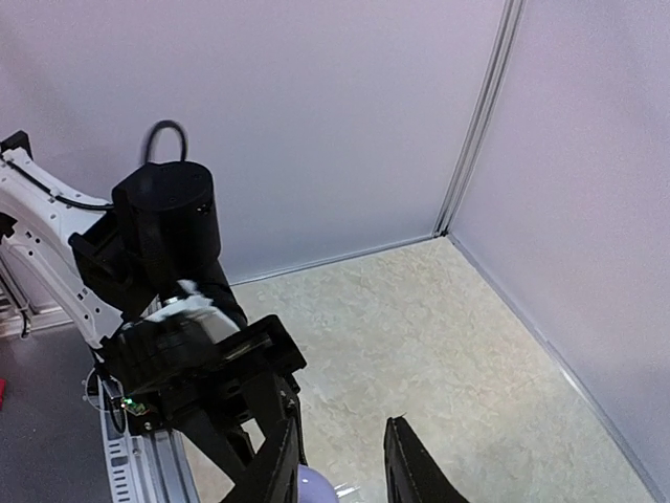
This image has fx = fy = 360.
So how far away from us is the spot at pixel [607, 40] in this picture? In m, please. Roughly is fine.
The camera is 0.42m from the spot at pixel [607, 40].
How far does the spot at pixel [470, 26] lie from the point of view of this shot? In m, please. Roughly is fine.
About 0.57m.
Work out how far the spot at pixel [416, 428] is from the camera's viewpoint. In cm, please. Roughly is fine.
It's 51cm away.
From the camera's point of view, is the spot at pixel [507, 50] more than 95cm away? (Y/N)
N
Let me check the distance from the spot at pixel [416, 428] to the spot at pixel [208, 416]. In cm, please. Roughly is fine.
My estimate is 44cm.
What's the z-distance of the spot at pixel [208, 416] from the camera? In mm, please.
Its depth is about 176mm.
